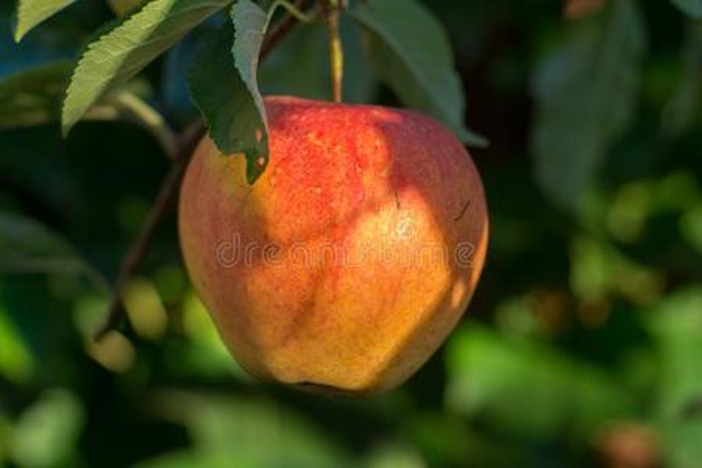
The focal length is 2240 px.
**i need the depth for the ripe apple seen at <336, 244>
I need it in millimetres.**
570

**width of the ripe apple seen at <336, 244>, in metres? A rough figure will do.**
0.08

